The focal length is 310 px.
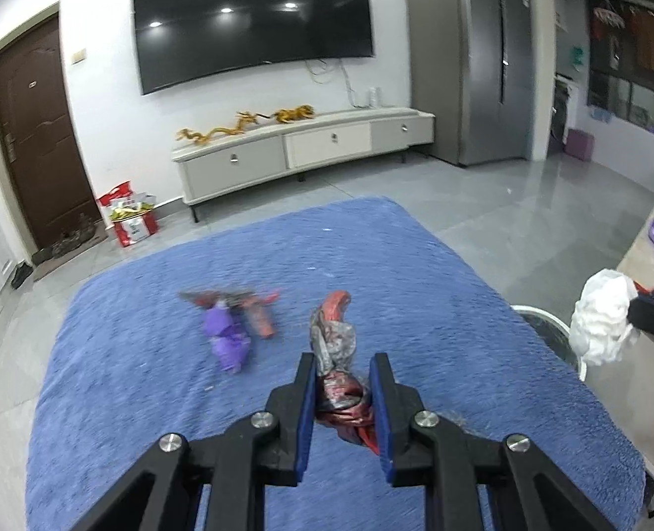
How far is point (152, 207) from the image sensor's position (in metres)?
1.612

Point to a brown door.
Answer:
(36,136)

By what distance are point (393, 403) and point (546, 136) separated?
3.280 metres

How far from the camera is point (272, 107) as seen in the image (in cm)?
178.5

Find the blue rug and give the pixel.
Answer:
(150,394)

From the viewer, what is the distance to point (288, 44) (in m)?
1.537

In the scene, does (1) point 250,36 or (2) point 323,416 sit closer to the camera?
(2) point 323,416

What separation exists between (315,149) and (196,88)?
853 millimetres

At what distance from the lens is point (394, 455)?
66mm

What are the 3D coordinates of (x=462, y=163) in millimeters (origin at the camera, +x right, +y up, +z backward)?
(989, 769, -2013)

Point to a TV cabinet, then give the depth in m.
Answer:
(299, 146), 1.728 m

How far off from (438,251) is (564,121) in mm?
3665

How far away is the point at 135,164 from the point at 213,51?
2.690ft

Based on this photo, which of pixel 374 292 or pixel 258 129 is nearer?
pixel 374 292

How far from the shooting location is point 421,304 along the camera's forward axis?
31.5cm

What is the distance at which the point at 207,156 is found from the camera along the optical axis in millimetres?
1495

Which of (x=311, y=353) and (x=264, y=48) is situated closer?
(x=311, y=353)

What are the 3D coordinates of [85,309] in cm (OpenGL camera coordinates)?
(-38.4, -6.3, -36.6)

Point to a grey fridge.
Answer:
(478, 61)

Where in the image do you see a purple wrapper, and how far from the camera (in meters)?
(227, 339), 0.272 meters

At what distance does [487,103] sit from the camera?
1789 mm

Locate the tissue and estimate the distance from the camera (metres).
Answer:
[602,314], 0.114 metres

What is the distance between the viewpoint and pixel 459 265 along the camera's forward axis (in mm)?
359
